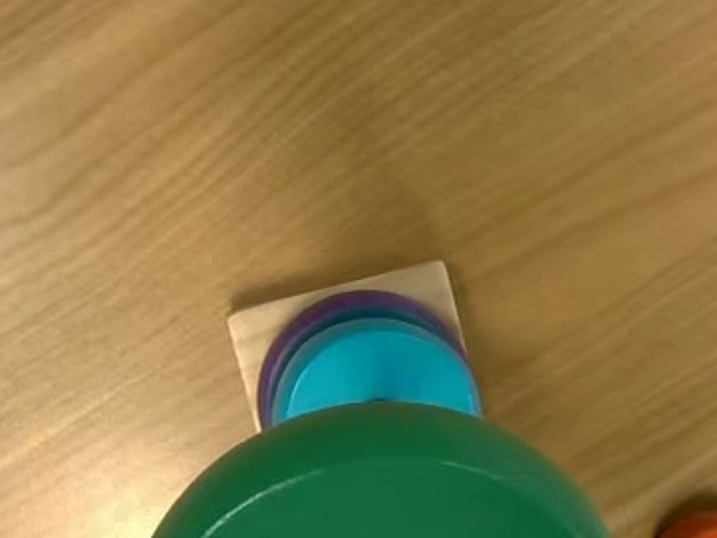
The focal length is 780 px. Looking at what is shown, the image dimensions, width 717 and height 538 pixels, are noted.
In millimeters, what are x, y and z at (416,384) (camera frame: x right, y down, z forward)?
(18, 37, 244)

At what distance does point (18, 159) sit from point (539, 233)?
20.2cm

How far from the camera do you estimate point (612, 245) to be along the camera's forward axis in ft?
1.05

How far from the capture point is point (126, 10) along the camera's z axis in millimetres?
300

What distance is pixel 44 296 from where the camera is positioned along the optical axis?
296 mm

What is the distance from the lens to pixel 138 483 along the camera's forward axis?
29.9 centimetres

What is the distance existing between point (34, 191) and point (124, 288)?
0.158 ft

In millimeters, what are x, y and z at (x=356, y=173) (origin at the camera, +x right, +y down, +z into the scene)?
(-1, -37, 309)

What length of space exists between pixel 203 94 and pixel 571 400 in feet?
0.62

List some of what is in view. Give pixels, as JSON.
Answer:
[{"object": "dark green ring", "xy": [380, 497]}]

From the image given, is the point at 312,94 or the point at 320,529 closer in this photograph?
the point at 320,529

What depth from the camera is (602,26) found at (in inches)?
12.58

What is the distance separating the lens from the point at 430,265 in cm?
29.3

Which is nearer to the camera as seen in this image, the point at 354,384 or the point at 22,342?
the point at 354,384

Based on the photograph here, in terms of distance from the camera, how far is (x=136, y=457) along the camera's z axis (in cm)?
29.9

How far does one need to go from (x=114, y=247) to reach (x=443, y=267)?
0.410ft

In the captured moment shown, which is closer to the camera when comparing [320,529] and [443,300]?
[320,529]

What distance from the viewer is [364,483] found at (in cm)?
7.0
